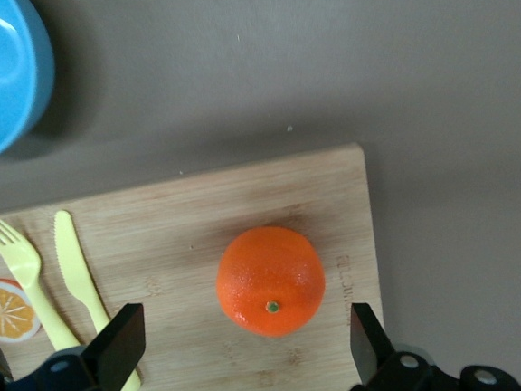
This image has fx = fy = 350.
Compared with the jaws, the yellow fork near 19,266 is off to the left.
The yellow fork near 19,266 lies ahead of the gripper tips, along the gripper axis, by 10.1 cm.
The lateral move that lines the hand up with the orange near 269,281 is 1.0 cm to the right.
